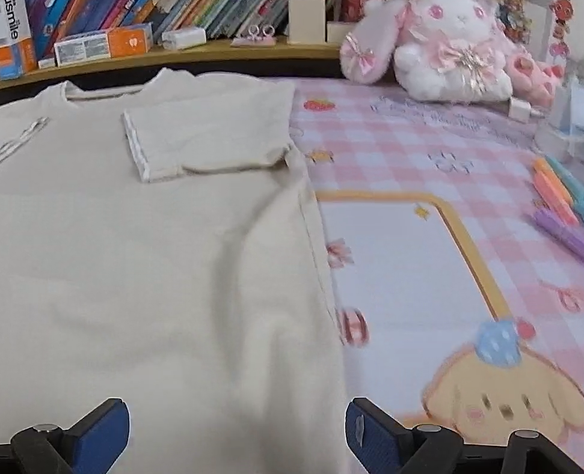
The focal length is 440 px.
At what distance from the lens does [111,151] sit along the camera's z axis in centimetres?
41.4

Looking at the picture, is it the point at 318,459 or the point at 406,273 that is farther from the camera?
the point at 406,273

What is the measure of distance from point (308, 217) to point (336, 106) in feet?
0.81

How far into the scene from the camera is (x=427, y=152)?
1.391ft

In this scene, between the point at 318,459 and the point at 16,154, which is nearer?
the point at 318,459

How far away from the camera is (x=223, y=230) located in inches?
12.09

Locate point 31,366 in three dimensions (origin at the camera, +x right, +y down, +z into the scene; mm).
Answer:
(-142, 68, 208)

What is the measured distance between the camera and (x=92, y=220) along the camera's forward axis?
0.32m

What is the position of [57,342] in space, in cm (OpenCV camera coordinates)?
(-13.1, 5.7, 22.3)

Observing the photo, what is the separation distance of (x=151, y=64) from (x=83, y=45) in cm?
11.3

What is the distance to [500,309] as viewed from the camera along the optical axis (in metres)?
0.26

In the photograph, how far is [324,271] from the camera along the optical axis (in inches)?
10.69

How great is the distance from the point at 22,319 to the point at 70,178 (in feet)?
0.59

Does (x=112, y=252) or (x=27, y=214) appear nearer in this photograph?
(x=112, y=252)

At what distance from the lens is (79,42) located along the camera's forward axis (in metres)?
0.58

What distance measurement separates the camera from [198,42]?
2.026 feet

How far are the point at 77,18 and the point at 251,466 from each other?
706mm

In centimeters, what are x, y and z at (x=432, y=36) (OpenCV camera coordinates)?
(17.9, -25.3, 50.5)

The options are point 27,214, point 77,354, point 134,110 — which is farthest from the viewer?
point 134,110

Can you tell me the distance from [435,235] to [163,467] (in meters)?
0.24

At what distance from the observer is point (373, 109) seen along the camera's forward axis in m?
0.51

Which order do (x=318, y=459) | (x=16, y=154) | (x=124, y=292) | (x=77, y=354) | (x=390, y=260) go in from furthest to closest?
1. (x=16, y=154)
2. (x=390, y=260)
3. (x=124, y=292)
4. (x=77, y=354)
5. (x=318, y=459)

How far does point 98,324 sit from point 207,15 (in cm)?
55.7
